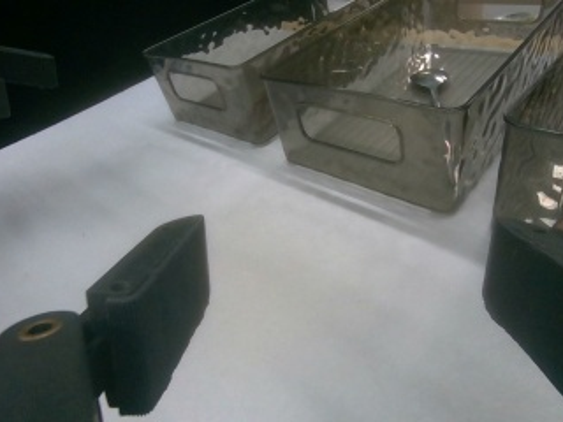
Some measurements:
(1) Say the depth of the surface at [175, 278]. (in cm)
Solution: Its depth is about 7.7 centimetres.
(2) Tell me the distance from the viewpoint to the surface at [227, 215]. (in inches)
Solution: About 11.5 inches from the camera.
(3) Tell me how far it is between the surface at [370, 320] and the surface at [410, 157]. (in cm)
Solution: 9.9 centimetres
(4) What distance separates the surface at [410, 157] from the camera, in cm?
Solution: It's about 22.5 centimetres away.
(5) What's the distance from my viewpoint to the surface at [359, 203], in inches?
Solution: The camera is 10.6 inches from the surface at [359, 203].
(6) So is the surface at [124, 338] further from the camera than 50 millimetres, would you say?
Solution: yes
